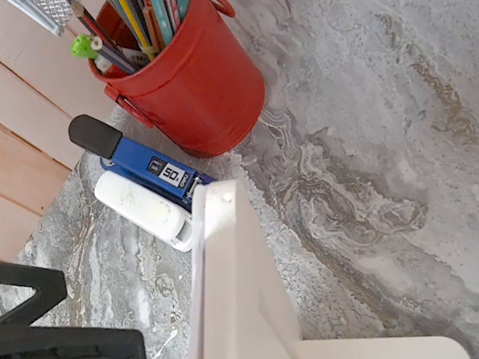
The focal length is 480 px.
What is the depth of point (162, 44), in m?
0.33
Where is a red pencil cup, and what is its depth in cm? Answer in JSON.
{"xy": [196, 94], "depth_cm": 34.6}
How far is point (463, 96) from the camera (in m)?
0.30
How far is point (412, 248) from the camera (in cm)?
29.6
